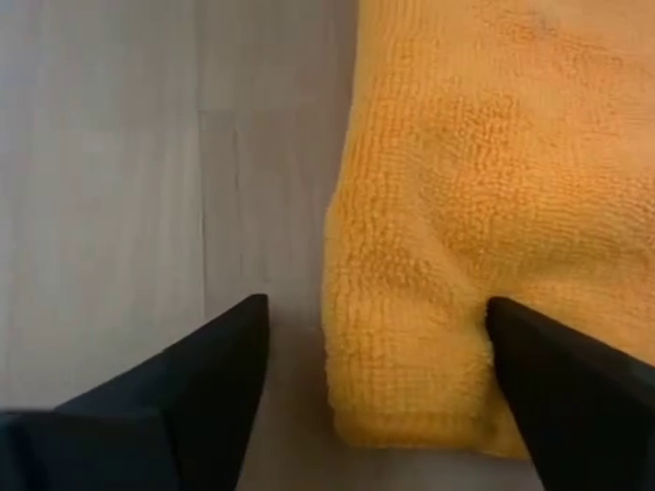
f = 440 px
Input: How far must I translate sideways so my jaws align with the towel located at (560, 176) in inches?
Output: Should be 1.8 in to the right.
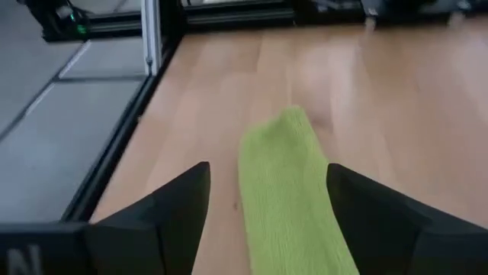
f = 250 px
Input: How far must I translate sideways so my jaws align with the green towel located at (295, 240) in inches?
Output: Should be 1.3 in to the right.
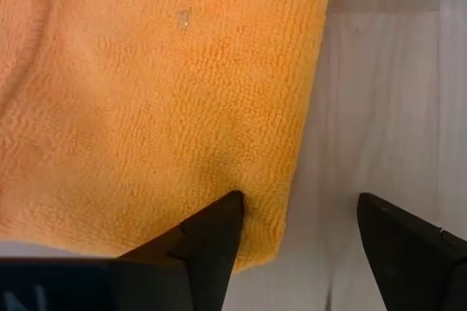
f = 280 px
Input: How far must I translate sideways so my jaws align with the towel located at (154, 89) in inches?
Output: Should be 2.3 in to the left.
